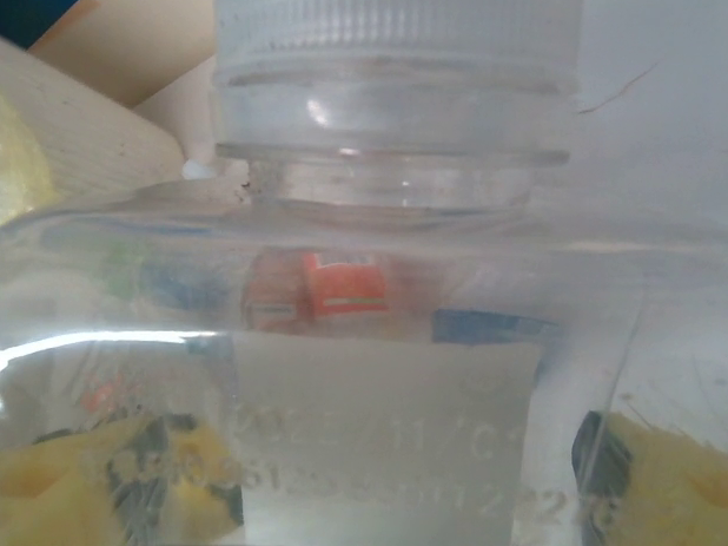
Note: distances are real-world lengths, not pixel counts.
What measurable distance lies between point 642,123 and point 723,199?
62mm

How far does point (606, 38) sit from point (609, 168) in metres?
0.086

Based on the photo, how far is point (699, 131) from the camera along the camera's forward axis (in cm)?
25.0

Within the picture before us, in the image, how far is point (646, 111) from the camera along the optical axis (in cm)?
26.7

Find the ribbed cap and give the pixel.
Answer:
[392, 48]

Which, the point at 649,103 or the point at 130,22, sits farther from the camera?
the point at 130,22

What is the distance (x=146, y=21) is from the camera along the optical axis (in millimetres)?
514

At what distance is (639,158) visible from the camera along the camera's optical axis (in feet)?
0.868

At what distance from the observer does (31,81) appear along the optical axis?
41.4cm

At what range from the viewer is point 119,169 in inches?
18.17

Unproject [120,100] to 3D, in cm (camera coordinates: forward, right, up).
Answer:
(64.6, -34.4, 24.3)

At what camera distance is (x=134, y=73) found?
595 millimetres

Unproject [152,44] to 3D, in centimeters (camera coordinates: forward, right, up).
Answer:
(54.7, -25.3, 27.4)

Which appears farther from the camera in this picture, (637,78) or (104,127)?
(104,127)

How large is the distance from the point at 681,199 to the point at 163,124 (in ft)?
1.863

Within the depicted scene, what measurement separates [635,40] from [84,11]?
1.773 feet

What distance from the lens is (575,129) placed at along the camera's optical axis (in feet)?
0.942

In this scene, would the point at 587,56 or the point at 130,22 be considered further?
the point at 130,22
